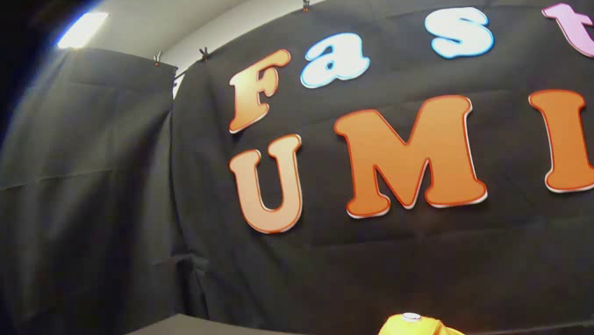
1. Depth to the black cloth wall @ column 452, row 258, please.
approximately 23.5 inches
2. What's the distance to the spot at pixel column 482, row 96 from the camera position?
approximately 24.1 inches
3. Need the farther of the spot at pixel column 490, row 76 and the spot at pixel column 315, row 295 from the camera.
the spot at pixel column 315, row 295
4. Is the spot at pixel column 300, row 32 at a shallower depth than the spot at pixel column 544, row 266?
no
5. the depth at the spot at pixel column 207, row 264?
approximately 39.5 inches
